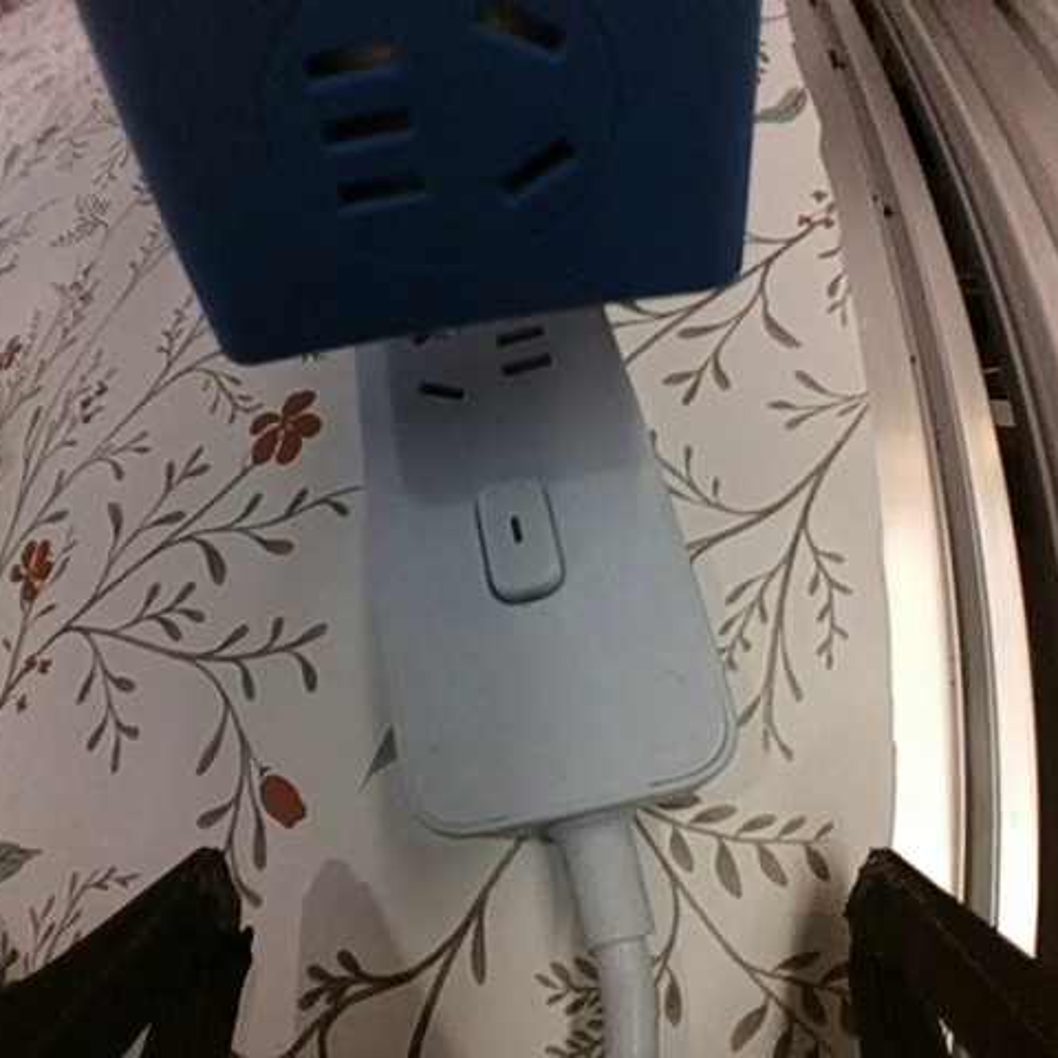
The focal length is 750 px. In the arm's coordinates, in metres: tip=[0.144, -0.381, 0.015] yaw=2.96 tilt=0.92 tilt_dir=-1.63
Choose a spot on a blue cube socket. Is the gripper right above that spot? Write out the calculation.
Blue cube socket: at (375, 170)
Going straight down, the gripper lands at: (559, 903)
Gap right in the picture ≈ -0.005 m
Gap up in the picture ≈ 0.060 m
Picture right, in the arm's axes = (cos(yaw), sin(yaw)) = (cos(2.96), sin(2.96)) = (-0.984, 0.181)
Picture up, in the arm's axes = (-sin(yaw), cos(yaw)) = (-0.181, -0.984)
Move = gap right · picture right + gap up · picture up = -0.005 · (-0.984, 0.181) + 0.060 · (-0.181, -0.984) = (-0.006, -0.060) m
New position = tip + move = (0.144, -0.381) + (-0.006, -0.060) = (0.138, -0.441) m
Distance to move = √((-0.006)² + (-0.060)²) = 0.060 m
Lined up (within 0.02 m)? 0.060 ≥ 0.02, so no
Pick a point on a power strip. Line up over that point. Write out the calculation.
Power strip: at (552, 662)
Going straight down, the gripper lands at: (559, 903)
Gap right in the picture ≈ 0.003 m
Gap up in the picture ≈ 0.031 m
Picture right, in the arm's axes = (cos(yaw), sin(yaw)) = (cos(2.96), sin(2.96)) = (-0.984, 0.181)
Picture up, in the arm's axes = (-sin(yaw), cos(yaw)) = (-0.181, -0.984)
Move = gap right · picture right + gap up · picture up = 0.003 · (-0.984, 0.181) + 0.031 · (-0.181, -0.984) = (-0.009, -0.030) m
New position = tip + move = (0.144, -0.381) + (-0.009, -0.030) = (0.135, -0.411) m
Distance to move = √((-0.009)² + (-0.030)²) = 0.031 m
Lined up before moving (within 0.02 m)? 0.031 ≥ 0.02, so no
